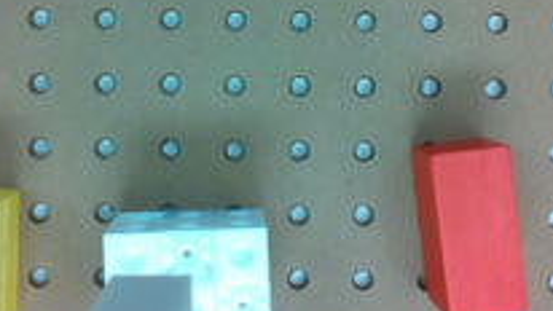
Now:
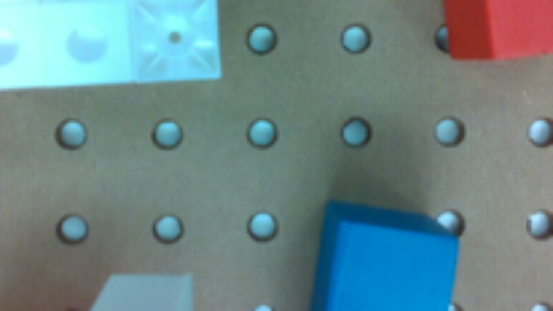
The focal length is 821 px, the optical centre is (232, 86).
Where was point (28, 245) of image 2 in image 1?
out of view
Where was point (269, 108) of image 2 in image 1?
out of view
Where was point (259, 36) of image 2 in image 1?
[296, 275]
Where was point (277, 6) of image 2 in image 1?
[309, 258]
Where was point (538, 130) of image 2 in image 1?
out of view
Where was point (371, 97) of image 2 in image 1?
out of view
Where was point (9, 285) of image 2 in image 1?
out of view
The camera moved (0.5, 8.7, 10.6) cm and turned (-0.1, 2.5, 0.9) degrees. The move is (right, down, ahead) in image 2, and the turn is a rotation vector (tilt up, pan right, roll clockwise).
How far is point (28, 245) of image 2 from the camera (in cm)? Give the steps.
Match in image 1: out of view, so can't triangulate
Depth by eye: about 21.8 cm
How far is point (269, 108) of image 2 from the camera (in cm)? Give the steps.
Match in image 1: out of view, so can't triangulate
Depth by eye: about 22.0 cm
